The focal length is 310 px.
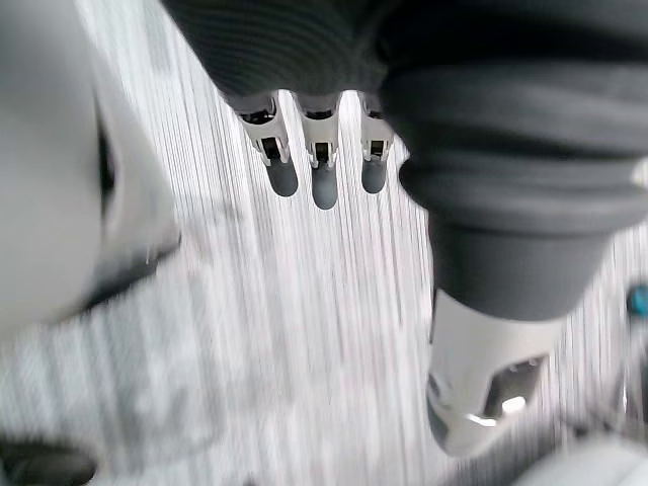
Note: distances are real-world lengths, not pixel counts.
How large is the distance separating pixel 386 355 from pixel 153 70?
782 mm

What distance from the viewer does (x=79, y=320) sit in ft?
1.569

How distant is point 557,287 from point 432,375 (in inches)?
1.58

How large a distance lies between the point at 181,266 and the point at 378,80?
1.856 feet

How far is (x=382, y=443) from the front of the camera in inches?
31.31

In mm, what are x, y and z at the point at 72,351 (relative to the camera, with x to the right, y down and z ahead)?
(-405, 155, 473)

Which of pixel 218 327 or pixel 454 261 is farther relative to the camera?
pixel 218 327

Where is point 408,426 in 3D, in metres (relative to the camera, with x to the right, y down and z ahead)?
(0.205, 0.480, 0.841)

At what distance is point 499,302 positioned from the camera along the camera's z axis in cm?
6.5

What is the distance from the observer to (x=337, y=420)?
726mm

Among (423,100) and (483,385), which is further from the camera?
(483,385)

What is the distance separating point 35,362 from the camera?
450 millimetres

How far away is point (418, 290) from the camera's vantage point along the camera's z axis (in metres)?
0.859

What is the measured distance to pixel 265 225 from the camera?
2.067 ft

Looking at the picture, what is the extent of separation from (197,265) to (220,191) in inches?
5.72

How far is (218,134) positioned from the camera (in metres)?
0.579

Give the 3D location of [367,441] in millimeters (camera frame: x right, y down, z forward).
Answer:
(84, 477, 770)

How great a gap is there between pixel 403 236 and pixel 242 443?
1.982 feet

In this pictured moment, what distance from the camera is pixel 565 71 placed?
1.71 inches

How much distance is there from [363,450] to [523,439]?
442 mm

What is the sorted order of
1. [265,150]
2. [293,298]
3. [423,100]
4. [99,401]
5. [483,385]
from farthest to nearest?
[293,298] → [99,401] → [265,150] → [483,385] → [423,100]

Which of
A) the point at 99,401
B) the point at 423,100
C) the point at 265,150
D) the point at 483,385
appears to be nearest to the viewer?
the point at 423,100

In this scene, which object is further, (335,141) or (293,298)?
(293,298)
